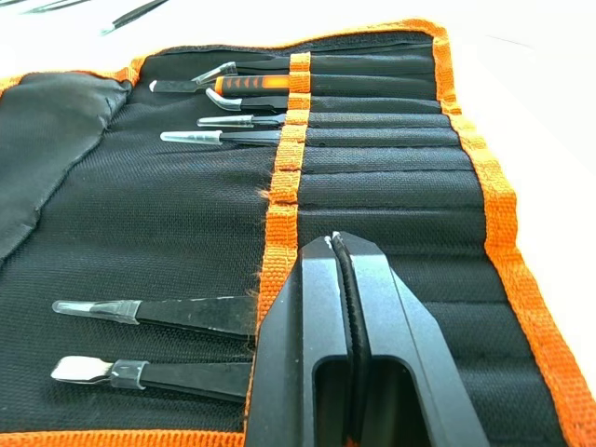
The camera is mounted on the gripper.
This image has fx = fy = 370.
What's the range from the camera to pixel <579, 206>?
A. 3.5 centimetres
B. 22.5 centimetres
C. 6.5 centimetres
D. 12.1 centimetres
D
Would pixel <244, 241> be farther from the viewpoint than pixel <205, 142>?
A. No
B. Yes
A
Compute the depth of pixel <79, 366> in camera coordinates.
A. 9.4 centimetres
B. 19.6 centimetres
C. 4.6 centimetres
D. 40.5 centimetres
A
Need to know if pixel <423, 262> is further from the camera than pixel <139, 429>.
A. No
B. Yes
B
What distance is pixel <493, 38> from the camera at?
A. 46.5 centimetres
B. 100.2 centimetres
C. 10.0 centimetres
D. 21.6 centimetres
D
